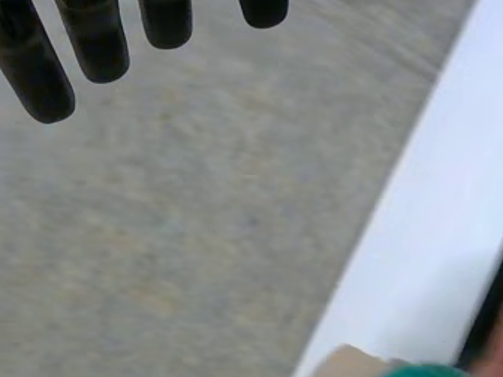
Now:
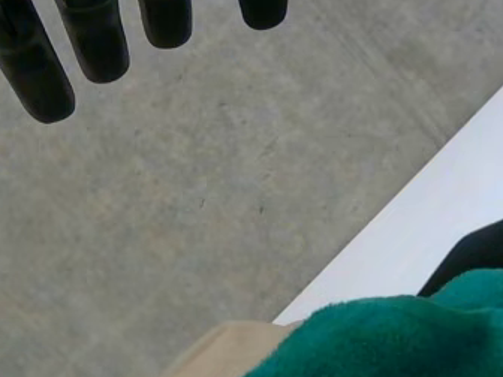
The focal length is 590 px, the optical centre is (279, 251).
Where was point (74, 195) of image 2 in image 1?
[31, 279]
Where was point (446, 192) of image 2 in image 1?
[463, 130]
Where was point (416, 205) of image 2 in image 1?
[432, 158]
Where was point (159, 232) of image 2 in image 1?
[144, 288]
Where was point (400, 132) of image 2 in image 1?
[383, 79]
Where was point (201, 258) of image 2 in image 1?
[202, 301]
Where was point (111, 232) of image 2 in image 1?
[89, 307]
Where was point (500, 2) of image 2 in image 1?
out of view
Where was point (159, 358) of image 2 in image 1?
out of view
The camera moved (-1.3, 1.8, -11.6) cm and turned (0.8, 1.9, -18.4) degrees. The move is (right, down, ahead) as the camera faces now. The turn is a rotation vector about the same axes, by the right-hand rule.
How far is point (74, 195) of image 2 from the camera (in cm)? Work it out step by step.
In image 1: (31, 279)
Lens distortion: small
Without the rotation = (31, 279) rotated by (-0.8, -1.9, 18.4) degrees = (11, 204)
Disparity in x = 11 − 74 = -63 px
Pixels from centre = 11 − 279 = -268 px
Depth = (focal length × move right − pixels from centre × move ahead) / disparity = (590 × (-1.3) − (-268) × (-11.6)) / (-63) = (-767 − 3108.8) / (-63) = -3875.8 / (-63) = 61.5 cm
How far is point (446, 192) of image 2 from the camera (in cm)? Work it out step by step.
In image 1: (463, 130)
Lens distortion: small
Without the rotation = (463, 130) rotated by (-0.8, -1.9, 18.4) degrees = (469, 200)
Disparity in x = 469 − 446 = 23 px
Pixels from centre = 469 − 279 = 190 px
Depth = (focal length × move right − pixels from centre × move ahead) / disparity = (590 × (-1.3) − 190 × (-11.6)) / 23 = (-767 − (-2204)) / 23 = 1437 / 23 = 62.5 cm
